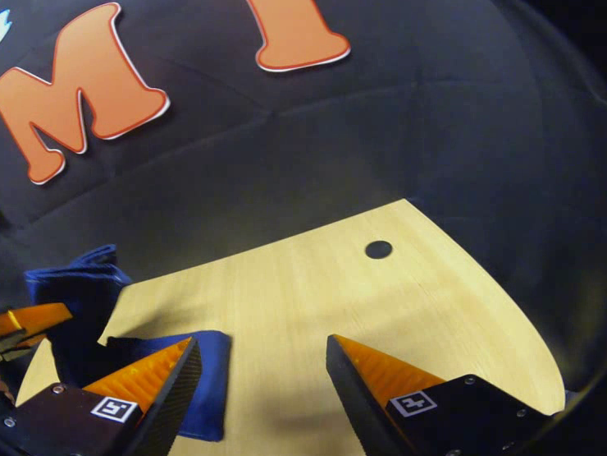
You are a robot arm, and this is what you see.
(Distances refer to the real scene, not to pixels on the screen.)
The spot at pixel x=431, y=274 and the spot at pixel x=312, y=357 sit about 23.8 centimeters from each other.
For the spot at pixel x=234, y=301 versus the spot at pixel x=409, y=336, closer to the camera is the spot at pixel x=409, y=336.
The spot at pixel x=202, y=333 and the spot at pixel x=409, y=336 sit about 32.3 centimeters from each other.
